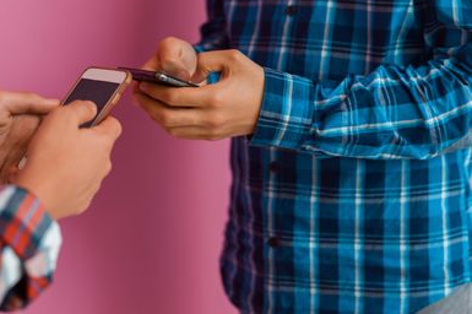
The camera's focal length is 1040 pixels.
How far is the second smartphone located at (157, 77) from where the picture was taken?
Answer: 96.7 cm
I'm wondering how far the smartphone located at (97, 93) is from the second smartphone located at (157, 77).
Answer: 5.8 cm
